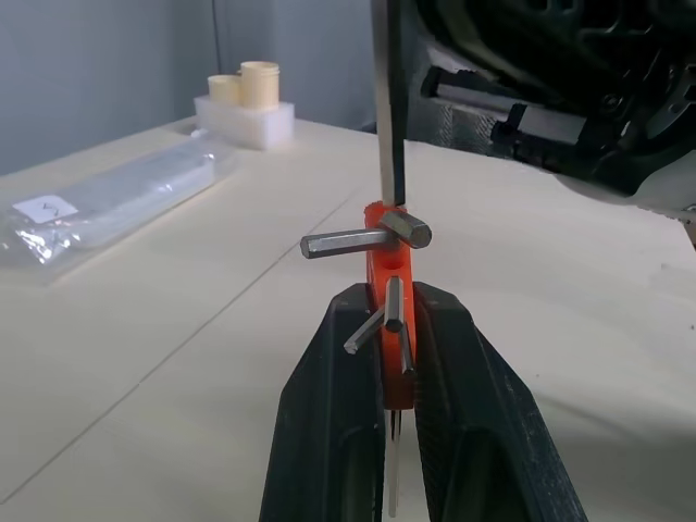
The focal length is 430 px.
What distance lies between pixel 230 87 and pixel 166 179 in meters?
0.26

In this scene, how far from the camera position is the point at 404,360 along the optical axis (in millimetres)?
75

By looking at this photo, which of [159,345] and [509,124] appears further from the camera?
[159,345]

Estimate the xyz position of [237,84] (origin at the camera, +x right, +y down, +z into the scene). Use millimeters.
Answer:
(-170, -274, 649)

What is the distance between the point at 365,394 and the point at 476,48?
68 mm

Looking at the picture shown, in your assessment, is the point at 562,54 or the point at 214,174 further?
the point at 214,174

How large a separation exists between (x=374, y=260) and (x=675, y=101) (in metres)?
0.08

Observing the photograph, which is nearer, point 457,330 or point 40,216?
point 457,330

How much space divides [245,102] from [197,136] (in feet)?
0.30

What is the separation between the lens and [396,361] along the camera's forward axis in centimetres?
7.6

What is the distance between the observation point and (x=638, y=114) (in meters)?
0.10

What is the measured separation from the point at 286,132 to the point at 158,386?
0.51 meters

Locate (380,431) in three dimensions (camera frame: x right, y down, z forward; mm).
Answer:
(4, 24, 61)

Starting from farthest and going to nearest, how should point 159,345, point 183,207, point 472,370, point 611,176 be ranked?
point 183,207 > point 159,345 > point 611,176 > point 472,370

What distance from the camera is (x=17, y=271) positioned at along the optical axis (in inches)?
13.98

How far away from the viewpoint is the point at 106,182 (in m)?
0.44

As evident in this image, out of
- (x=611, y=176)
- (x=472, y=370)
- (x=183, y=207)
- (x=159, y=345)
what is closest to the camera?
(x=472, y=370)

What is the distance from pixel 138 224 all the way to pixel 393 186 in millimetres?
409

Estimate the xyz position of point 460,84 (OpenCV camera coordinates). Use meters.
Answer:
(0.030, -0.048, 0.114)

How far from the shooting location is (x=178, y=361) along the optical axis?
0.29 meters

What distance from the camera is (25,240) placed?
0.37 metres

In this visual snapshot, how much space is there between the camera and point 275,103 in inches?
25.45

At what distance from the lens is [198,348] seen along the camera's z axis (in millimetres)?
300
